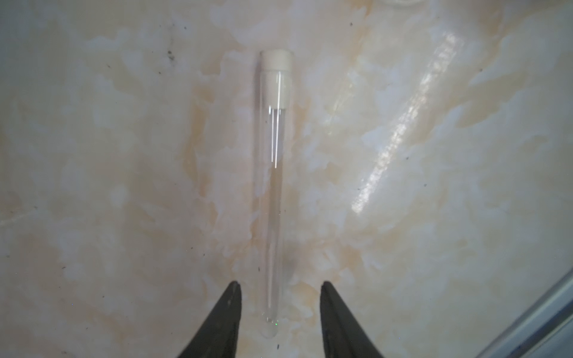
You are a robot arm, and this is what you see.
Q1. What's the distance from my viewpoint to the point at 227,103?
A1. 0.105 m.

Q2. Can you tell how far the point at 56,153 is from the camera?
A2. 0.127 m.

Q3. depth of the marbled beige table @ 124,155 relative to the white stopper @ 276,80, how much more
A3. 0.026 m.

Q4. How far does the point at 337,197 lie from the point of view of this shot?
A4. 0.112 m.

Q5. Which is the closer of the two, the point at 500,244 or the point at 483,12?
A5. The point at 483,12.

Q6. Tell me the distance from the camera to the point at 184,180.
A6. 0.121 m.

Q7. is the camera less than 0.2 m away from the point at 77,15
A7. Yes.

